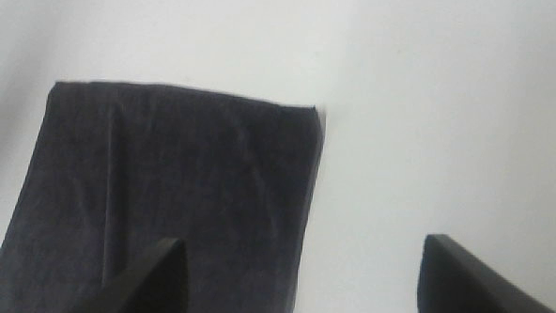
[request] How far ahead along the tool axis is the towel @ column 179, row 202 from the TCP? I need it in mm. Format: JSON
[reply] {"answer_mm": 303}
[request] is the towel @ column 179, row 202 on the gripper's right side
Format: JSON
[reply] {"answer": false}
